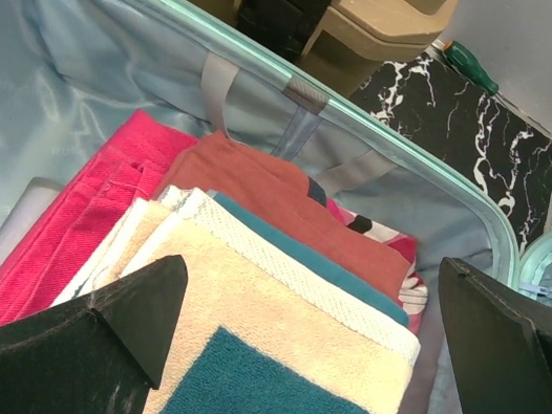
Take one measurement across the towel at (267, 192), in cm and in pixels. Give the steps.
True size ≈ 17.9 cm
Edge pixels: (188, 150), (408, 267)
Size in the image = √((408 - 188)² + (267 - 150)²) = 249 px
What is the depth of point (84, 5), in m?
0.305
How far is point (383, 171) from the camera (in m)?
0.358
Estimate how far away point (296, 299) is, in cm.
24.6
